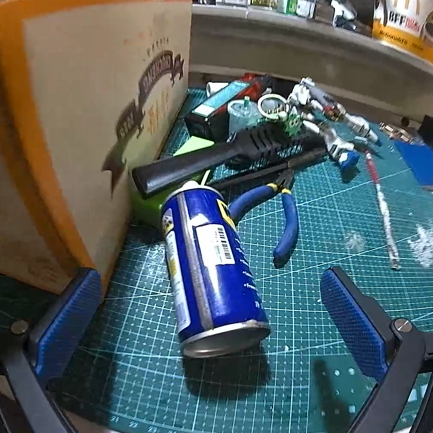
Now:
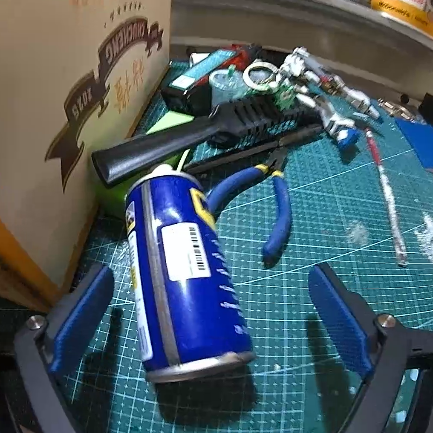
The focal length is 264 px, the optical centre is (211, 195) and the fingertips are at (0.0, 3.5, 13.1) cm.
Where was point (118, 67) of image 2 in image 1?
[151, 95]
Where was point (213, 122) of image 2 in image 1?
[232, 146]
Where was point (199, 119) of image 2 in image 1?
[219, 144]
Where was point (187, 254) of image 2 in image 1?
[217, 247]
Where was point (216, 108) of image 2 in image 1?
[234, 134]
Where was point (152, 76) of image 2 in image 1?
[175, 103]
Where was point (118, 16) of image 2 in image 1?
[152, 51]
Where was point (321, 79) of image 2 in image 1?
[324, 108]
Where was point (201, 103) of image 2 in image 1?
[220, 129]
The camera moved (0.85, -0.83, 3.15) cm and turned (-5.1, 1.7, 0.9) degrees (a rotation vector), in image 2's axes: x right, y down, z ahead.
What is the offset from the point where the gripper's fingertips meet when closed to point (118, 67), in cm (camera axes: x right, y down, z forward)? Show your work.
Match in image 1: (151, 95)
Lens distortion: too large to triangulate
Estimated depth ≈ 16.0 cm
Right of the camera ≈ -6.5 cm
Down from the camera ≈ -8.9 cm
Offset = (right, down, depth) − fingertips = (-6.5, -8.9, 16.0) − (0.0, 3.5, 13.1) = (-6.5, -12.4, 2.9) cm
Between the fingers? no
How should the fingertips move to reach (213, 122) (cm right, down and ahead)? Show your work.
Match in image 1: (232, 146)
Lens distortion: small
With the camera's turn undone = (232, 146) rotated by (5.1, -1.7, -0.9) degrees = (224, 121)
Shift in x = 224 − 213 = 11 px
Pixels from centre = 224 − 211 = 13 px
Depth = (focal length × move right − pixels from centre × move ahead) / shift = (264 × 0.85 − 13 × 3.15) / 11 = (224.4 − 40.95) / 11 = 183.45 / 11 = 16.7 cm
Right of the camera = (x − centre x) × depth / focal length = (213 − 211) × 16.7 / 264 = 0.1 cm
Down from the camera = (y − centre y) × depth / focal length = (122 − 195) × 16.7 / 264 = -4.6 cm
Offset = (right, down, depth) − fingertips = (0.1, -4.6, 16.7) − (0.0, 3.5, 13.1) = (0.1, -8.1, 3.6) cm
Between the fingers? no
